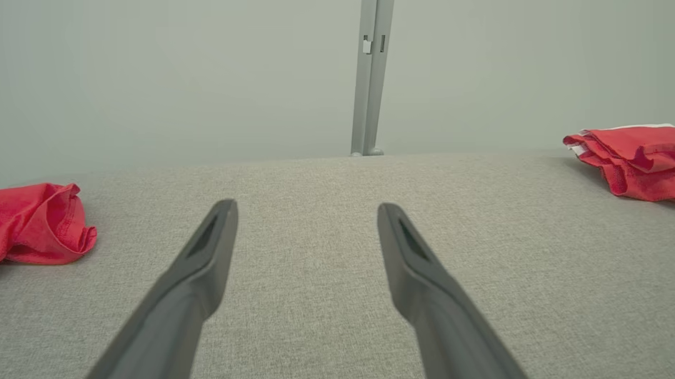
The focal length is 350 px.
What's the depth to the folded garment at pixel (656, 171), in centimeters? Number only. 42.2
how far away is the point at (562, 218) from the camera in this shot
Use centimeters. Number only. 38.5
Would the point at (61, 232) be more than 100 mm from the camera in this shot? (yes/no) yes
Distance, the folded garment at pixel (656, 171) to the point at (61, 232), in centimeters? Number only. 60.9
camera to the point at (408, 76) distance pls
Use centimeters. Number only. 79.5
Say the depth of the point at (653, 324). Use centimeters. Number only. 27.4
